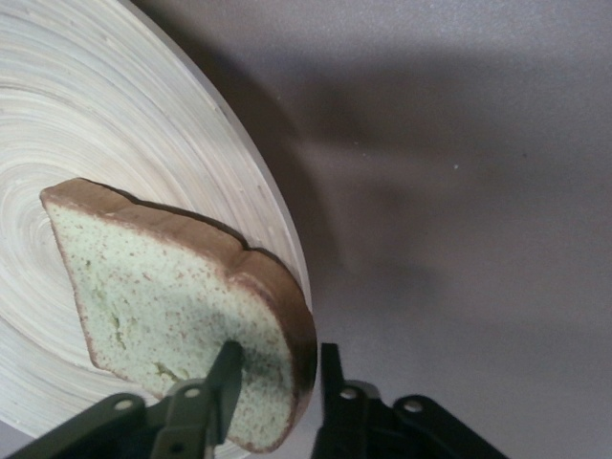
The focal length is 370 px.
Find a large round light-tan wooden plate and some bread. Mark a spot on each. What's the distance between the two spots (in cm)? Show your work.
Large round light-tan wooden plate: pixel (105, 104), depth: about 15.6 cm
Bread: pixel (168, 287), depth: about 15.6 cm
Gap in the image plane: about 8.2 cm
Depth gap = 15.6 - 15.6 = 0.0 cm
Total distance = sqrt(gap in the image plane^2 + depth gap^2) = sqrt(8.2^2 + 0.0^2) = 8.2 cm
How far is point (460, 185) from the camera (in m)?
0.152
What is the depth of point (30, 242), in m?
0.216
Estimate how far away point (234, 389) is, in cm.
14.4
